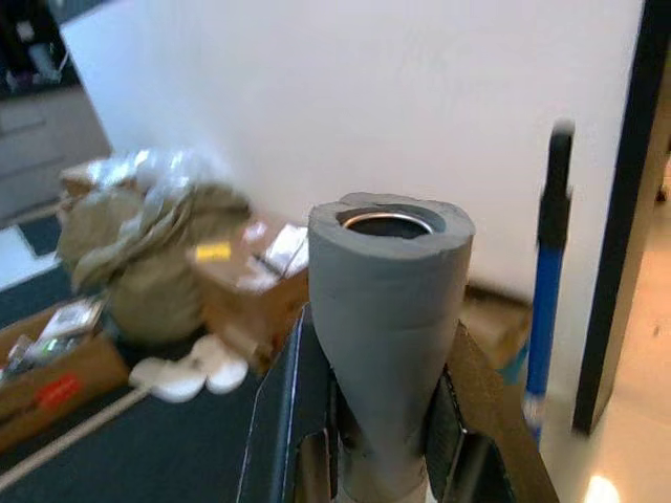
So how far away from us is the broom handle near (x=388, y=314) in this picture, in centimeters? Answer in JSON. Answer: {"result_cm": 5.9}
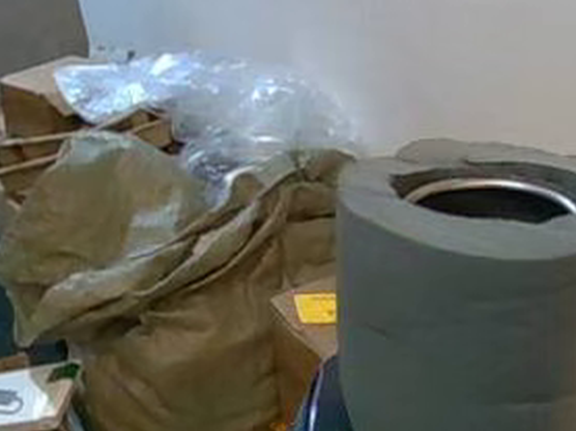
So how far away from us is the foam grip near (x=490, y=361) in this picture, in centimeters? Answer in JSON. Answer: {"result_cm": 6.0}
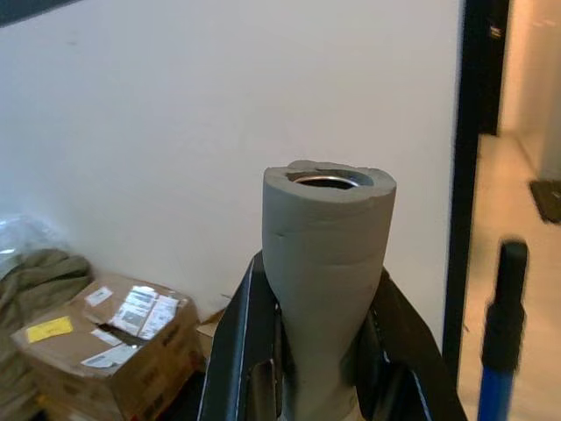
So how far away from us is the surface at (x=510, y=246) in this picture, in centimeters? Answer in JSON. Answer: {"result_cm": 25.9}
